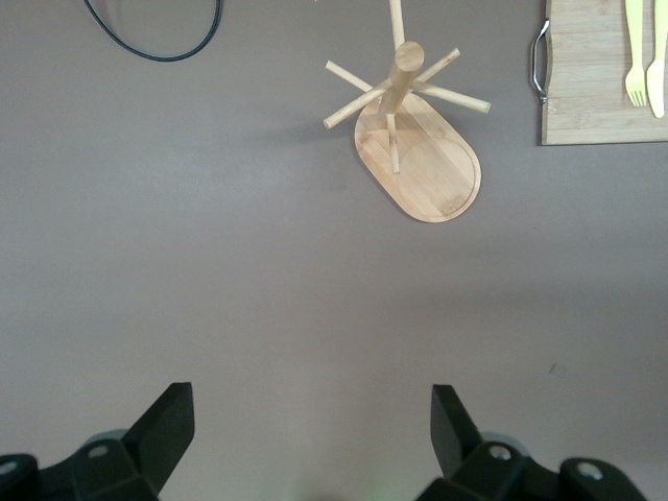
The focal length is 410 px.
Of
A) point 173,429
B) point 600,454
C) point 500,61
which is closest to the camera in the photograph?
point 173,429

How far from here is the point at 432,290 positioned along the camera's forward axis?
2.137ft

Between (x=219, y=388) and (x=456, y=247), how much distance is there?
45.9 centimetres

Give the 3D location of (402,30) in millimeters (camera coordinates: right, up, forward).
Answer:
(58, 202, 361)

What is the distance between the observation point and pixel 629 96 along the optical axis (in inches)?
22.98

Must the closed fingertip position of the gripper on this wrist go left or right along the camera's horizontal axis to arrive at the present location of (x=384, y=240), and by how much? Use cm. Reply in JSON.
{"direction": "right", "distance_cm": 8.5}

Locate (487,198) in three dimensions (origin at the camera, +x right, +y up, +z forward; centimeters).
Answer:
(23.5, 8.7, 62.9)

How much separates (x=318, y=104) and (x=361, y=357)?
1.342 ft

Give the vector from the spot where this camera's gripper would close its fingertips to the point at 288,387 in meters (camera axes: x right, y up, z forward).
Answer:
(-0.072, -0.162, 0.518)

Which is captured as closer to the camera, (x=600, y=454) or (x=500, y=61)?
(x=500, y=61)

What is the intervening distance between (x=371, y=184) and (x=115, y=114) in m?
0.417

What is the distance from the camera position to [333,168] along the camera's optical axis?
0.631 metres

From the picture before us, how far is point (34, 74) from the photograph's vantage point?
628mm

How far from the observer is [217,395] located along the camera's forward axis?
0.689m

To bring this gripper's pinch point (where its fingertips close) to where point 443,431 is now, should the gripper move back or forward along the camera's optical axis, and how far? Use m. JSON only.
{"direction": "back", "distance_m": 0.030}

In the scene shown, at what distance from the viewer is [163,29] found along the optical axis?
61.2 centimetres

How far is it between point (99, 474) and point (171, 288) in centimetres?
61.0

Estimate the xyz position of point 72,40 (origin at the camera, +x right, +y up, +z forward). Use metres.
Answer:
(-0.409, 0.331, 0.619)

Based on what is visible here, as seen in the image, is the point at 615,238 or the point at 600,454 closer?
the point at 615,238

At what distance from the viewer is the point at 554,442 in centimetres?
67.8

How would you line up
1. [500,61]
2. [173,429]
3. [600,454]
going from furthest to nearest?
1. [600,454]
2. [500,61]
3. [173,429]

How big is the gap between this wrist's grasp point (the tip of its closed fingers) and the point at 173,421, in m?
0.054

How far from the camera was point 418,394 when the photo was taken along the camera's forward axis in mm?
676

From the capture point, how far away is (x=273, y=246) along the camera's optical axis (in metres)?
0.651

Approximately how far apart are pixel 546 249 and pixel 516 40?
32.1 cm

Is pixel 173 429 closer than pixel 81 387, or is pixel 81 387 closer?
pixel 173 429

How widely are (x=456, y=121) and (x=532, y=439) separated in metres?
0.542
